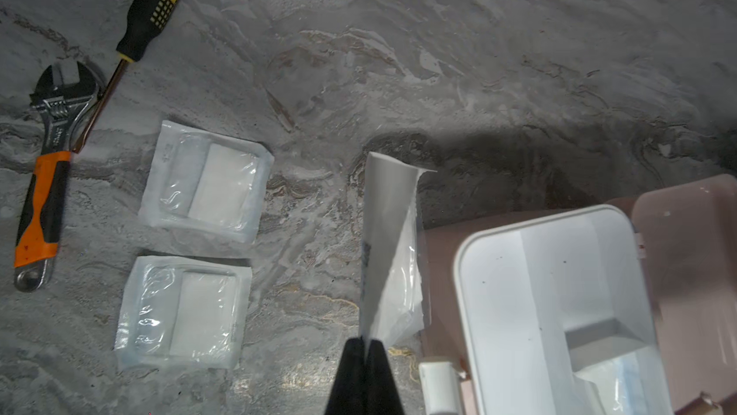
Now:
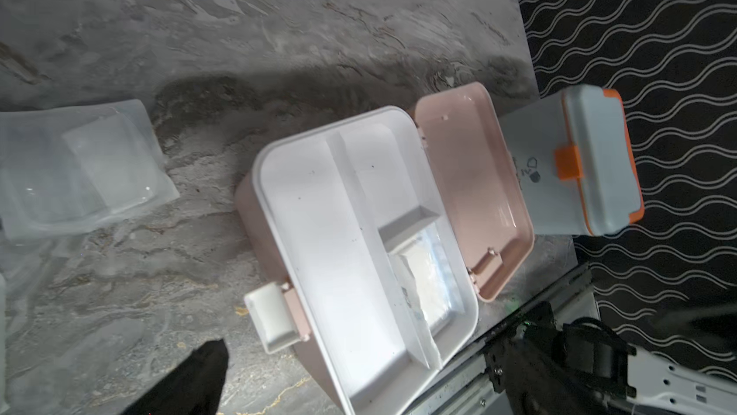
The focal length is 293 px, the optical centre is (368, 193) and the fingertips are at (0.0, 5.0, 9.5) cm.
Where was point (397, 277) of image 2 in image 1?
[581, 404]
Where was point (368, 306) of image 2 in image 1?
out of view
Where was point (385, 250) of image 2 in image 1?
[571, 366]
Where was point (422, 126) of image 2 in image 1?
[641, 230]
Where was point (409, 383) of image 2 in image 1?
out of view
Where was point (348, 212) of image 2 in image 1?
[530, 308]
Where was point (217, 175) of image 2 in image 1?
[396, 222]
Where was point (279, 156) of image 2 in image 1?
[479, 246]
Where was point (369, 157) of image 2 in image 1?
[564, 252]
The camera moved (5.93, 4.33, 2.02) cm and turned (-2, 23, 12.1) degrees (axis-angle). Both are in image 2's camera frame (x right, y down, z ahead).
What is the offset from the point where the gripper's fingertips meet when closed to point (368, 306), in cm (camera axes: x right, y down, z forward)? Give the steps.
In image 1: out of view, so can't triangulate
Depth ≈ 26.0 cm
Right of the camera ≈ 0.1 cm
Down from the camera ≈ 9.4 cm
Offset = (right, down, depth) - fingertips = (0.1, 9.4, 26.0) - (0.0, 5.0, 9.5) = (0.1, 4.4, 16.5) cm
Between the fingers? no
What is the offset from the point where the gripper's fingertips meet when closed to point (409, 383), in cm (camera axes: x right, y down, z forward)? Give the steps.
In image 1: out of view, so can't triangulate
Depth ≈ 25.4 cm
Right of the camera ≈ 3.6 cm
Down from the camera ≈ 15.4 cm
Offset = (right, down, depth) - fingertips = (3.6, 15.4, 25.4) - (0.0, 5.0, 9.5) = (3.6, 10.4, 15.9) cm
Between the fingers? no
